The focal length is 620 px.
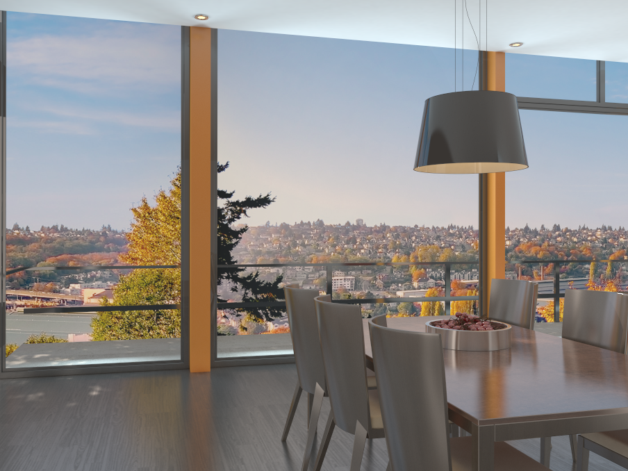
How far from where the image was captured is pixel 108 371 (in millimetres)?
5579

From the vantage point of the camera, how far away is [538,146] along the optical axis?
6718 mm

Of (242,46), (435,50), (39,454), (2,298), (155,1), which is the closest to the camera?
(39,454)

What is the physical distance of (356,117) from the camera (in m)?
6.19

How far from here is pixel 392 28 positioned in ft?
18.5

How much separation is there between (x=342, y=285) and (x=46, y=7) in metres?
3.63

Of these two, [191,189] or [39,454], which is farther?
[191,189]

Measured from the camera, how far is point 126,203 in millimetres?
5638

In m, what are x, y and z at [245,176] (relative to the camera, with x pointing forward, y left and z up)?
(5.91, 0.66, 0.56)

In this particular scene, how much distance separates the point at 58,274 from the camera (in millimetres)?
5500

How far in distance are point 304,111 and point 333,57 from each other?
2.05 ft

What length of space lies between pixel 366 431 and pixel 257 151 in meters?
3.74

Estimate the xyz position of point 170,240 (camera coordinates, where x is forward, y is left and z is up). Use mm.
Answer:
(5741, 1336, -48)

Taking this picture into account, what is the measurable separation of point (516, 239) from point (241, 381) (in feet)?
11.0

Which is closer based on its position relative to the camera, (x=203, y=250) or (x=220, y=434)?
(x=220, y=434)

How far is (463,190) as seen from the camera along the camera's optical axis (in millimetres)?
6493

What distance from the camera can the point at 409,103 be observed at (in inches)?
249

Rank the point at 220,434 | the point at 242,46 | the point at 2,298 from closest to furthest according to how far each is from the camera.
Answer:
1. the point at 220,434
2. the point at 2,298
3. the point at 242,46

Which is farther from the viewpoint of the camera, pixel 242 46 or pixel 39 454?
pixel 242 46

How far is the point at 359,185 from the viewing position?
20.4ft

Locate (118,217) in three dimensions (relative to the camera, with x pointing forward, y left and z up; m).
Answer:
(5.62, 1.78, 0.17)

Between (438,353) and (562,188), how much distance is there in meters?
5.50

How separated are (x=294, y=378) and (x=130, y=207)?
84.8 inches
